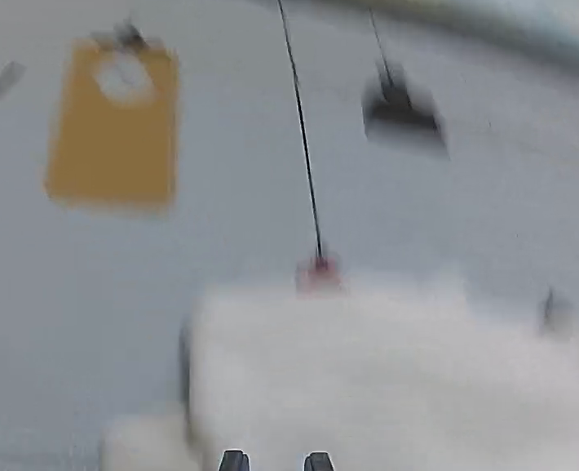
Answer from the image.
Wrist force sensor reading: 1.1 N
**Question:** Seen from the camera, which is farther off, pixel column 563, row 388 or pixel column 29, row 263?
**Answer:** pixel column 563, row 388

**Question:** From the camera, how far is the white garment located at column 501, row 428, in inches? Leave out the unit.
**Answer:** 10.0

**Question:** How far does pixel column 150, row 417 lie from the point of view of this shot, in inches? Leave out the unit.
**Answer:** 8.3

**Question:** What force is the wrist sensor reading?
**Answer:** The wrist force sensor reads 1.1 N.

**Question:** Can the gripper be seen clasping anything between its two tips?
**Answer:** No, the two tips are apart and nothing can be seen clasped between them.

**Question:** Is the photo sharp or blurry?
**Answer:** The photo is blurry.

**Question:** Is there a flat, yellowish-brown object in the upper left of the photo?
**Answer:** Yes, there is a flat, yellowish-brown object in the upper left.

